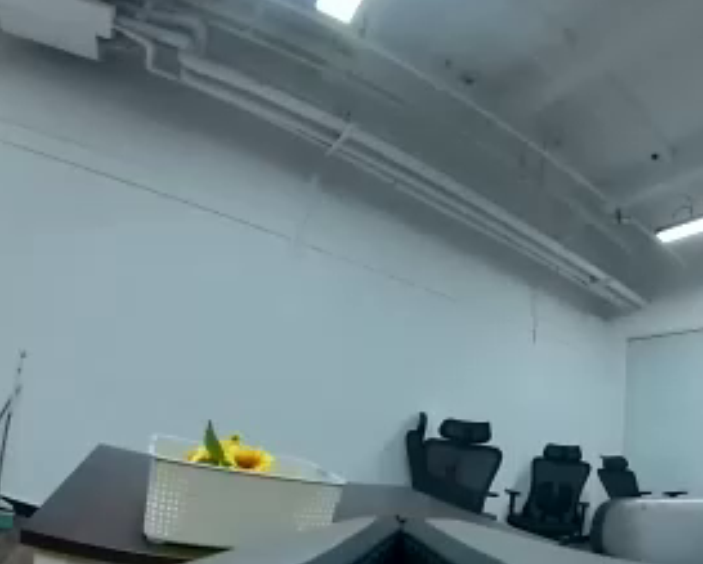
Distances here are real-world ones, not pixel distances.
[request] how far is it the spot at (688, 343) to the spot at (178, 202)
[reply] approximately 4.62m
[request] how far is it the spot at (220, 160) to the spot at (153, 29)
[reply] approximately 0.94m
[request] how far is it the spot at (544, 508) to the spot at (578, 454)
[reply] approximately 0.54m
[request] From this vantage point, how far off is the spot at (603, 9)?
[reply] approximately 2.01m
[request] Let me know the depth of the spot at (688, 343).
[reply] approximately 2.99m
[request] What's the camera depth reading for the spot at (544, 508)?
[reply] approximately 2.58m
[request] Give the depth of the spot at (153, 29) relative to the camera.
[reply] approximately 2.05m
